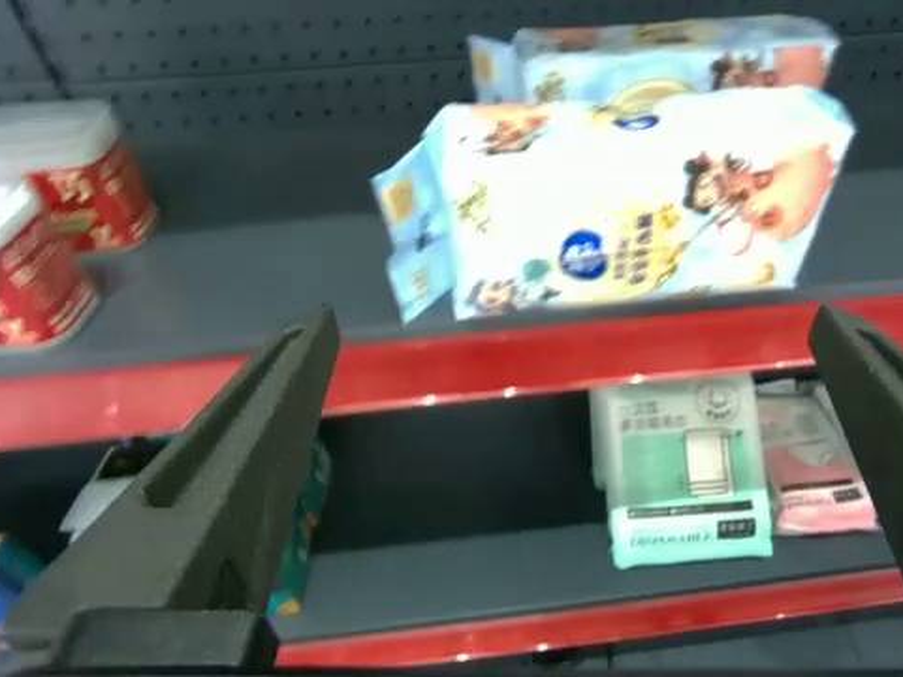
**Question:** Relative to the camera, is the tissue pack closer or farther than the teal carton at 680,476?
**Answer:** closer

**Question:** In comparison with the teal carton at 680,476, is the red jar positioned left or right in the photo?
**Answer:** left

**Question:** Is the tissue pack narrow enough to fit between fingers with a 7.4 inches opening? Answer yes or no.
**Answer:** Yes.

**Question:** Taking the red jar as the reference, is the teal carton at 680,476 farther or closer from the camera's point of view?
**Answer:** farther

